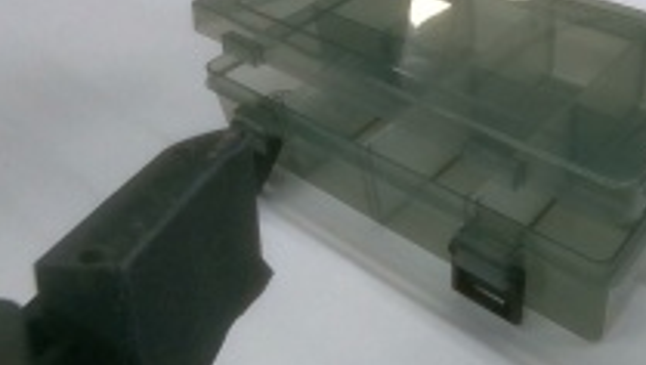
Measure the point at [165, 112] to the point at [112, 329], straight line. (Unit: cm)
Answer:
29.3 centimetres
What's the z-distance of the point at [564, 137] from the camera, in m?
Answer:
0.240 metres
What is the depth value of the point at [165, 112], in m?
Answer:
0.353 metres
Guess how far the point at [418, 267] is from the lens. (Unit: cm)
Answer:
25.0 centimetres
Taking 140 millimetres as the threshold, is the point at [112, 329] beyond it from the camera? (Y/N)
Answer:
N
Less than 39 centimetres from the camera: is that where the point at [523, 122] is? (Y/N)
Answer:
Y
